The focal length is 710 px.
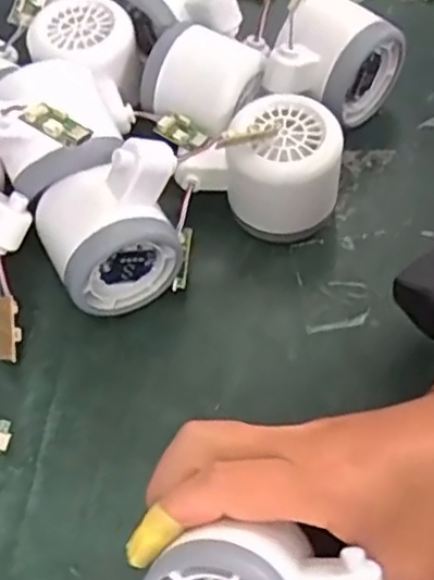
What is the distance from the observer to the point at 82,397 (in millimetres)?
344

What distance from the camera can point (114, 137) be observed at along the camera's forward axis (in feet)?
1.19

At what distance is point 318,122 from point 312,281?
0.260ft

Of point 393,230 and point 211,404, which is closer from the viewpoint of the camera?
point 211,404

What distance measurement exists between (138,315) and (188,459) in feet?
0.37

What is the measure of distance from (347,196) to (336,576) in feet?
0.73

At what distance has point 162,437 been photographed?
33.3cm

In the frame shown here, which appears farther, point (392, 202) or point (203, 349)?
point (392, 202)

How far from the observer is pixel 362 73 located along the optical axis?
0.40 m

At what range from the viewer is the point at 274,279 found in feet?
1.24

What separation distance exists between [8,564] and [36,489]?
3.5 cm

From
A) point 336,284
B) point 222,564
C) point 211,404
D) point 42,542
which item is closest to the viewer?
point 222,564

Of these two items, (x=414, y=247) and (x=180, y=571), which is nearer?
(x=180, y=571)

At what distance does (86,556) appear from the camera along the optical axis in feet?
1.00

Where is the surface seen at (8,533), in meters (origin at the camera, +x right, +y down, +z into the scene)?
(-0.093, 0.109, 0.311)

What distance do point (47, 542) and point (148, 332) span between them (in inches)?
4.45

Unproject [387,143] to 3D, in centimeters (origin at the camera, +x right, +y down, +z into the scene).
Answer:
(9.9, -8.4, 42.2)

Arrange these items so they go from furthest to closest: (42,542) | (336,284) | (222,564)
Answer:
1. (336,284)
2. (42,542)
3. (222,564)

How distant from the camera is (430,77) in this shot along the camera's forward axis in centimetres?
44.6

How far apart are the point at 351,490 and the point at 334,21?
26.7 centimetres

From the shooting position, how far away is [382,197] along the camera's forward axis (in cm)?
40.2

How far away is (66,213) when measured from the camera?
1.108 feet

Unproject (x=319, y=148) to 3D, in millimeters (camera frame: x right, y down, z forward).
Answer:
(50, -68, 354)
